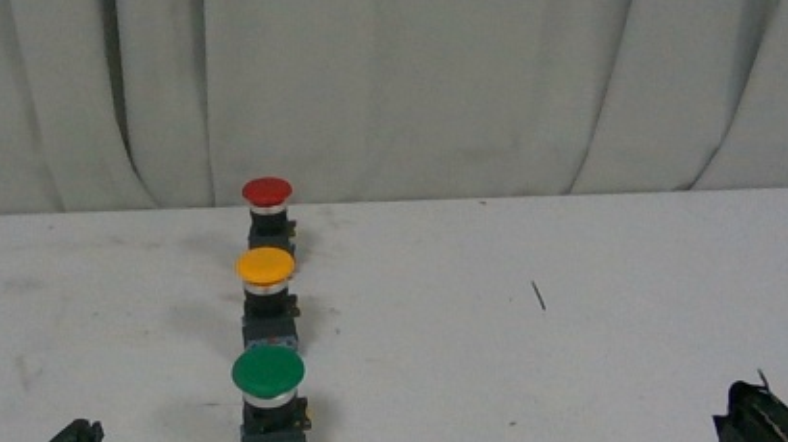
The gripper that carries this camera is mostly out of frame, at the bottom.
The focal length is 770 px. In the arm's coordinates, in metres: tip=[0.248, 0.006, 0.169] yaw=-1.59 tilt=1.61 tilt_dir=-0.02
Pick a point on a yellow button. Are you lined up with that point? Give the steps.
Yellow button: at (268, 285)
Where the gripper would land if lowered straight down: below the image
Offset right in the image ≈ -0.047 m
Offset up in the image ≈ 0.344 m
Image right, in the arm's axes = (cos(yaw), sin(yaw)) = (cos(-1.59), sin(-1.59)) = (-0.019, -1.000)
Image up, in the arm's axes = (-sin(yaw), cos(yaw)) = (1.000, -0.019)
Move = offset right × image right + offset up × image up = -0.047 × (-0.019, -1.000) + 0.344 × (1.000, -0.019) = (0.345, 0.040) m
Goal = tip + move = (0.248, 0.006) + (0.345, 0.040) = (0.593, 0.046) m
Length of the move = √(0.345² + 0.040²) = 0.347 m
Lined up (within 0.02 m)? 0.347 ≥ 0.02, so no
